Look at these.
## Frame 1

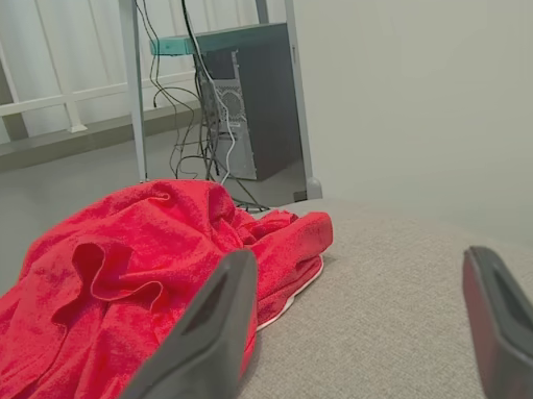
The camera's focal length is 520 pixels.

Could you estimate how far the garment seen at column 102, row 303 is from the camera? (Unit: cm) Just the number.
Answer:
36.2
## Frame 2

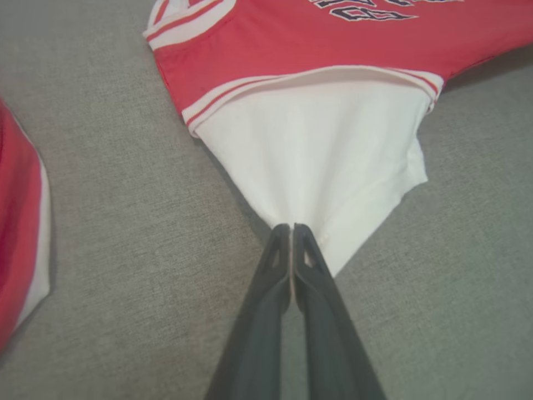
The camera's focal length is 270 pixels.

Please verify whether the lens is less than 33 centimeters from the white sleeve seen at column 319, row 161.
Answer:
Yep.
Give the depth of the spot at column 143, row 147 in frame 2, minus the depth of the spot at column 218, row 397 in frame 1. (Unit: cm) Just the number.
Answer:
8.4
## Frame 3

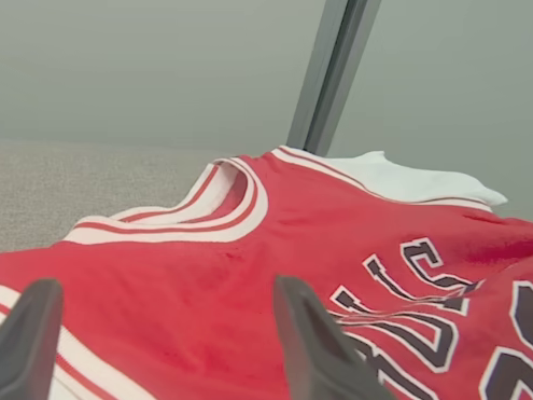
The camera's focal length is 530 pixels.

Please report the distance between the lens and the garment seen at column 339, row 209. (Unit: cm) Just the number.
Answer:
33.6
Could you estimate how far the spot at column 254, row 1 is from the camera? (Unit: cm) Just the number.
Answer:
65.4
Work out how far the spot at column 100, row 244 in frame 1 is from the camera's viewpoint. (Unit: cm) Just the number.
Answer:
34.5
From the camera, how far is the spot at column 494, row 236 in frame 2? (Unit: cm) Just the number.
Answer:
16.2
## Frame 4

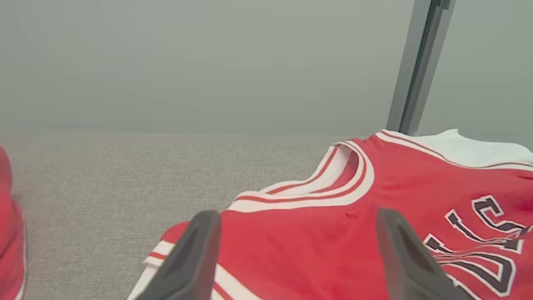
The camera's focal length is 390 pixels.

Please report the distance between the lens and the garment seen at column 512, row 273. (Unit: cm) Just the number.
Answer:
19.9
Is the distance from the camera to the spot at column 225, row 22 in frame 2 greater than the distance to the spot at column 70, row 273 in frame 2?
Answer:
Yep.
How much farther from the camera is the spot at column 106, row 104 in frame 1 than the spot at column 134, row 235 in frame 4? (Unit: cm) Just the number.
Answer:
225.8
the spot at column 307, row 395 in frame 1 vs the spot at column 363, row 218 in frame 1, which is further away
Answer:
spot at column 363, row 218 in frame 1
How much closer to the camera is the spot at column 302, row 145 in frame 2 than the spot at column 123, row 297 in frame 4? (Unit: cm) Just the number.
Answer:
7.1
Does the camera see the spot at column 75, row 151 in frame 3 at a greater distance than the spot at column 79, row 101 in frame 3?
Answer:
Nope.
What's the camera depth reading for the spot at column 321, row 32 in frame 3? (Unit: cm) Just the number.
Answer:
70.2
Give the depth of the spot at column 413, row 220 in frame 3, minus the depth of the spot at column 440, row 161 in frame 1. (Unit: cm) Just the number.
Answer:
-46.6
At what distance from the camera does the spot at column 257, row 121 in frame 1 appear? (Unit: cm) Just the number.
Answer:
180.2
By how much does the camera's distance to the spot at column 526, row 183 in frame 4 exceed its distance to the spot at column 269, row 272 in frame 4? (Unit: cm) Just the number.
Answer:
9.0
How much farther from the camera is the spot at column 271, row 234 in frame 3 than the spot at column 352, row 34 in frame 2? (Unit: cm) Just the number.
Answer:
9.5
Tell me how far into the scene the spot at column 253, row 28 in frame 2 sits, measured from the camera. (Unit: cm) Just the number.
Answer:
19.6
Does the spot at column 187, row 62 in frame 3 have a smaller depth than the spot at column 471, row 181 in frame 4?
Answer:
Nope.
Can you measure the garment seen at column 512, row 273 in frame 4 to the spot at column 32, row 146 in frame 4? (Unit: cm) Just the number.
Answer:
39.3
